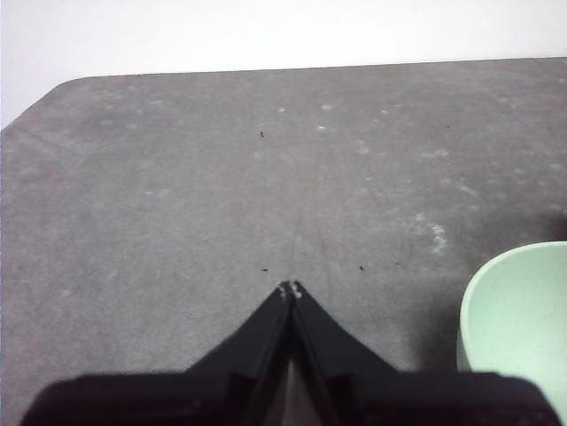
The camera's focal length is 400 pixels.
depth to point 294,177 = 41.6 cm
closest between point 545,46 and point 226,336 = point 226,336
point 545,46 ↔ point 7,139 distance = 88.4 cm
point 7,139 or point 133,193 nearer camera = point 133,193
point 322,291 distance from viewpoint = 28.8 cm
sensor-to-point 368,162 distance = 43.9 cm
